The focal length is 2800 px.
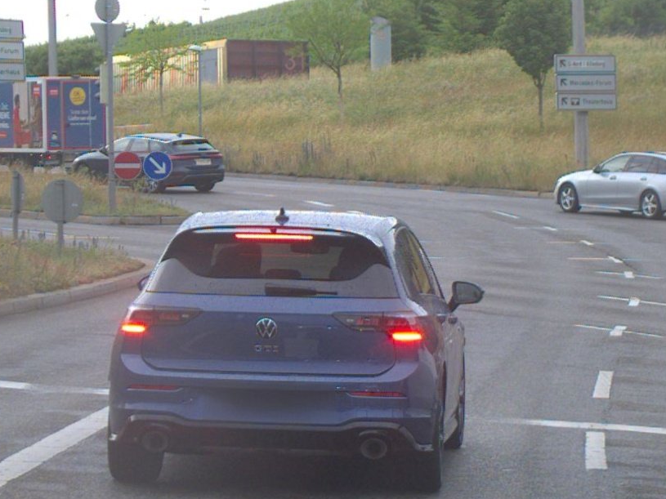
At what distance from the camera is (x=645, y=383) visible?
23660mm

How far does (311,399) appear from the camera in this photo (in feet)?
45.9

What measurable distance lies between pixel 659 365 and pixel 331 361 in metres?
11.9

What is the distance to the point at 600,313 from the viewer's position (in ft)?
107

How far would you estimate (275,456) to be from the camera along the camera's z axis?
14.0 m

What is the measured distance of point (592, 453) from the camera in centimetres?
1742

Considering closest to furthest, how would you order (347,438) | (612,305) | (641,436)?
1. (347,438)
2. (641,436)
3. (612,305)

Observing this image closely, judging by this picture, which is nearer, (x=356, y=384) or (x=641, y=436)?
(x=356, y=384)

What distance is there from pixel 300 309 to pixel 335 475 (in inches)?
48.5

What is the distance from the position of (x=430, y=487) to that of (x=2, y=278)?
50.0 ft

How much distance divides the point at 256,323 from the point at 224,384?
344 mm

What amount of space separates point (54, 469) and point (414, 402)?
2417 mm

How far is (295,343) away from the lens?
14091 millimetres

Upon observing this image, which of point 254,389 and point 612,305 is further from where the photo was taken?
point 612,305

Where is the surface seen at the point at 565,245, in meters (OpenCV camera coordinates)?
(3.91, -0.07, 47.64)

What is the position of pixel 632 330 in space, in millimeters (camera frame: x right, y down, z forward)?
(3182, 857, 30030)

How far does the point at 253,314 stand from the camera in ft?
46.2

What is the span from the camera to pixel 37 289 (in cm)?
3124

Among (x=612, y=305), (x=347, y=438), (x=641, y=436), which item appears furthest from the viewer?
(x=612, y=305)

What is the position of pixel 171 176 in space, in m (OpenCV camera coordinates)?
(-3.29, -1.48, 56.86)

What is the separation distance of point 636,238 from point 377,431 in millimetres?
36676

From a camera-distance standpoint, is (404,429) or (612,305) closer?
(404,429)

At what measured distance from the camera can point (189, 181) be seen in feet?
188
